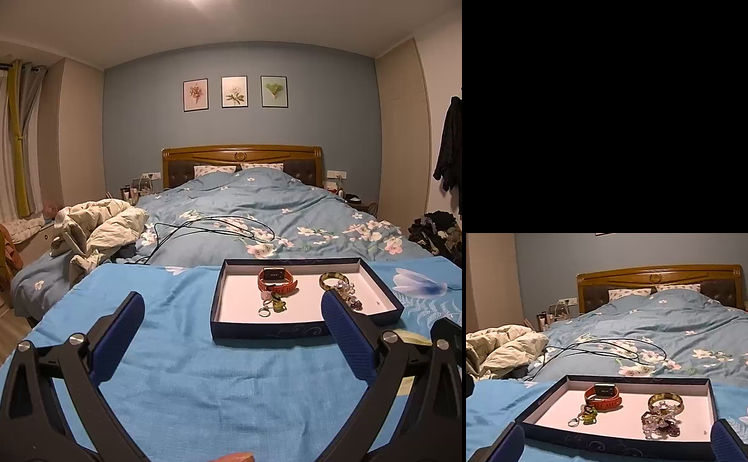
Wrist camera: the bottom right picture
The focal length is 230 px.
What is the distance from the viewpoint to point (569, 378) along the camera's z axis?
49.4 cm

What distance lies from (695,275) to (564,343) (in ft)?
5.23

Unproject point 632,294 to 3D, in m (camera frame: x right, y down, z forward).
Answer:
(0.257, -0.534, 2.255)

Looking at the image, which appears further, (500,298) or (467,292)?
(500,298)

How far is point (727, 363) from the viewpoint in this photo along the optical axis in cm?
75.8

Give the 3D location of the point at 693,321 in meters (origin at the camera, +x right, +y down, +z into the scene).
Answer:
(0.538, -0.167, 1.351)

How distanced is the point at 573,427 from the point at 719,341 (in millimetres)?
956

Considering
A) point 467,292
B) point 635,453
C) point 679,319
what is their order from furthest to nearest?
1. point 467,292
2. point 679,319
3. point 635,453

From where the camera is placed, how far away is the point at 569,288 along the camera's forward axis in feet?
9.05

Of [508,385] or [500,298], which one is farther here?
[500,298]

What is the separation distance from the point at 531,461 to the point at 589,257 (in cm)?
258.9

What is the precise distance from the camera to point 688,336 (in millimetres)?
1198

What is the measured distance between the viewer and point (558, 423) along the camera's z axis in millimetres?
368

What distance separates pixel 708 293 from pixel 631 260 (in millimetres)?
906

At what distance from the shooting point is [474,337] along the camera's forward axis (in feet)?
2.96

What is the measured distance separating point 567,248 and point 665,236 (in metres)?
1.17

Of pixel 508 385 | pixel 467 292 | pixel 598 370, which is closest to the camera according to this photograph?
pixel 508 385

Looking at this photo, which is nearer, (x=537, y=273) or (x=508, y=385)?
(x=508, y=385)

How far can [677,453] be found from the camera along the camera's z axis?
0.819ft

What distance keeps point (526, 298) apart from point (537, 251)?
2.190ft

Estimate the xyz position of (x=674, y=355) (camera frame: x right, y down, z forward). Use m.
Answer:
(0.294, 0.031, 0.972)

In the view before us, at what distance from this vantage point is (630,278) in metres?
2.39

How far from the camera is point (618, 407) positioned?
397mm
